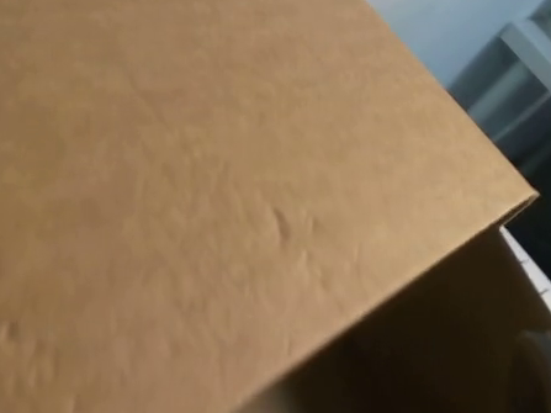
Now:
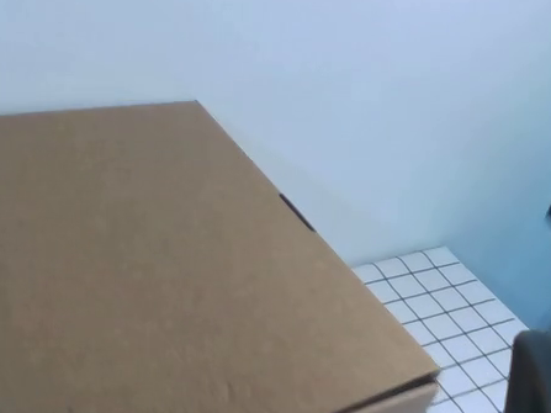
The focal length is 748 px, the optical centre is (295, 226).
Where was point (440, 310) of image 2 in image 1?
hidden
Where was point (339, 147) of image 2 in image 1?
out of view
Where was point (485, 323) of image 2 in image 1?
hidden
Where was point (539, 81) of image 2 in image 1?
out of view
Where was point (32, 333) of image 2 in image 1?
out of view
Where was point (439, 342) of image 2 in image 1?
hidden
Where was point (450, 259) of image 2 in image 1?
hidden
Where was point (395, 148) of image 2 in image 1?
out of view
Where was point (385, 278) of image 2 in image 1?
hidden
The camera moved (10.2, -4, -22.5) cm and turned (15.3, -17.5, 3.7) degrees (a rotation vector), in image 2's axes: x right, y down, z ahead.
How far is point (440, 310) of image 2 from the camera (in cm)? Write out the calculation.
In image 1: hidden, so can't triangulate
Depth ≈ 99.1 cm
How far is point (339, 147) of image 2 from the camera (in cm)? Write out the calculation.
In image 1: out of view, so can't triangulate
Depth ≈ 86.1 cm
